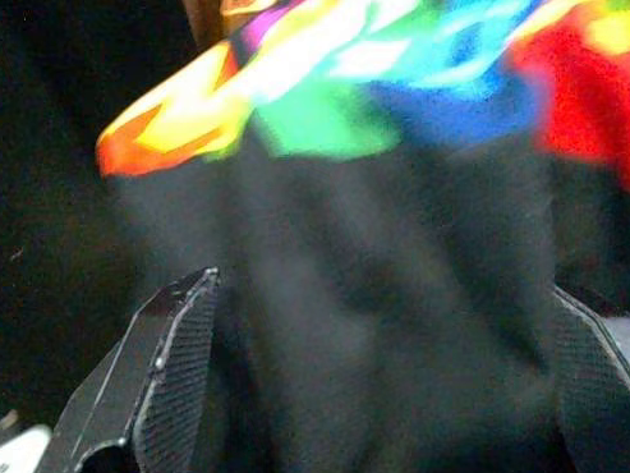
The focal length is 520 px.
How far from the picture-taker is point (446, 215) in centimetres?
10.0

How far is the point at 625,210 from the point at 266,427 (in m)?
0.085

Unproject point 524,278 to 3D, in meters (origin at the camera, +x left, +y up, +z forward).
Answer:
(-0.038, -0.008, 0.093)

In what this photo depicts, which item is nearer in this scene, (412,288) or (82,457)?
(82,457)

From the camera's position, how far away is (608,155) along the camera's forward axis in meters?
0.096

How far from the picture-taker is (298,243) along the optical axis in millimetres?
113

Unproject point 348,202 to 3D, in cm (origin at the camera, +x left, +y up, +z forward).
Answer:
(-0.7, 0.7, 10.9)

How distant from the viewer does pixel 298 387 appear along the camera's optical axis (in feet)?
0.332

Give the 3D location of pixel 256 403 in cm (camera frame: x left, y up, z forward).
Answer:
(1.2, -3.5, 11.2)

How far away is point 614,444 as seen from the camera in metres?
0.078

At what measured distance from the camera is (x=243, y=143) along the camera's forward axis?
125mm

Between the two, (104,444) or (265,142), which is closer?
(104,444)

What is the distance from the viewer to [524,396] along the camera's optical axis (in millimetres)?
94

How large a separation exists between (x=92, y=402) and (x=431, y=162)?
71mm

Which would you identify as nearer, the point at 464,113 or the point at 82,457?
the point at 82,457

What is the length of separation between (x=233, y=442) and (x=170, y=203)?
0.057m

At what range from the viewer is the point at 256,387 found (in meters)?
0.109

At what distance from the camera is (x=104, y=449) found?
0.066 meters

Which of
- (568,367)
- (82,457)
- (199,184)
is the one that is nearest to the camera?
(82,457)

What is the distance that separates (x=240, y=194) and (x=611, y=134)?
78mm

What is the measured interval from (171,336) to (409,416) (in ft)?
0.162

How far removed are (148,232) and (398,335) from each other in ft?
0.211

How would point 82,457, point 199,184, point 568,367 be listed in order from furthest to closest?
point 199,184 → point 568,367 → point 82,457
